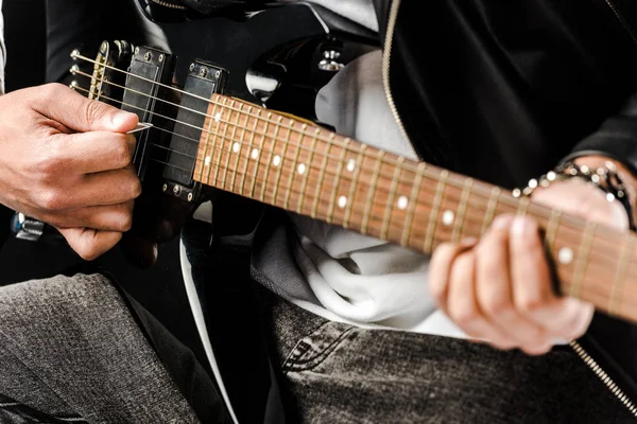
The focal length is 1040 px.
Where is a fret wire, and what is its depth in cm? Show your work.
Pixel: (250, 152)
Endpoints: (242, 194), (259, 110)
Size in the image = sqrt((259 - 242)^2 + (194 - 110)^2) = 86 px
Real size ≈ 5.3 cm
Distance = focal length * real size / size in the image = 1040 * 5.3 / 86 = 64.1 cm
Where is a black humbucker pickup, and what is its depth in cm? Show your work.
Pixel: (191, 126)
Endpoints: (175, 193), (206, 63)
Size in the image = sqrt((206 - 175)^2 + (193 - 63)^2) = 134 px
Real size ≈ 8.9 cm
Distance = focal length * real size / size in the image = 1040 * 8.9 / 134 = 69.1 cm
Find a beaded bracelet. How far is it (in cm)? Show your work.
Pixel: (588, 176)
Endpoints: (515, 189), (625, 189)
Size in the image = 625 - 515 = 110 px
Real size ≈ 6.2 cm
Distance = focal length * real size / size in the image = 1040 * 6.2 / 110 = 58.6 cm
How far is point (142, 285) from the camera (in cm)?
76.8
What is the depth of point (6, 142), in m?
0.722
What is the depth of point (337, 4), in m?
0.677
